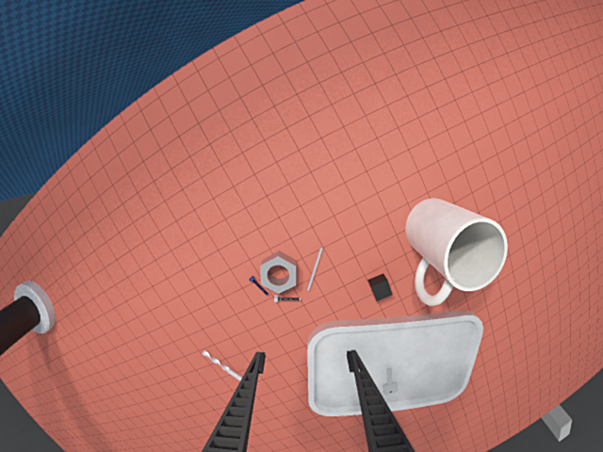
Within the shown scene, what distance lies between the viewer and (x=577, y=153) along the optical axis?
1.028ft

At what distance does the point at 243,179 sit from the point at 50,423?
759mm

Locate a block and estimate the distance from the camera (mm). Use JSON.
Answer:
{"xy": [380, 287], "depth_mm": 336}

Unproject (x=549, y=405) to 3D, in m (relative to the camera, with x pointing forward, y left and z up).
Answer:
(0.432, -0.532, -0.385)

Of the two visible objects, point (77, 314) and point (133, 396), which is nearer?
point (77, 314)

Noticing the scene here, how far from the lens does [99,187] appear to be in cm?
32.9

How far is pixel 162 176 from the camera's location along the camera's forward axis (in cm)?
32.7

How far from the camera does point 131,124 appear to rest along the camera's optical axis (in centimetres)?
31.2

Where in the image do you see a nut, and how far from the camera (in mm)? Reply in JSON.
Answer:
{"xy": [274, 281], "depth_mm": 345}

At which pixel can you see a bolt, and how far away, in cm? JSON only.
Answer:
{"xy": [285, 298], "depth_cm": 35.5}

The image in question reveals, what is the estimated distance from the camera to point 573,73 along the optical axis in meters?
0.285

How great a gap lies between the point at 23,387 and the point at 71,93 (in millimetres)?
678

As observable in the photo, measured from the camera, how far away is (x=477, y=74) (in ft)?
0.970

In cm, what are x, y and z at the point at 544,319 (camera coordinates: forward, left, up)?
(37.6, -39.0, -15.1)

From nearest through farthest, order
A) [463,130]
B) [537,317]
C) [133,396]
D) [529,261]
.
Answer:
[463,130] < [529,261] < [537,317] < [133,396]

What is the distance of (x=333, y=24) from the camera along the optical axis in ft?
0.939

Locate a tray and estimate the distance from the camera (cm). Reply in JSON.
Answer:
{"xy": [400, 346], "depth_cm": 37.5}

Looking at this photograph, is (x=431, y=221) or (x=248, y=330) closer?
(x=431, y=221)

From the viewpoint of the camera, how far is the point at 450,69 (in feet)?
0.970

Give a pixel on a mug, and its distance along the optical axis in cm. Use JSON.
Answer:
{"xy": [466, 252], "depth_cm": 29.8}

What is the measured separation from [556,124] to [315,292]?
398mm

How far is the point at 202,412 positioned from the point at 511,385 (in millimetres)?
527
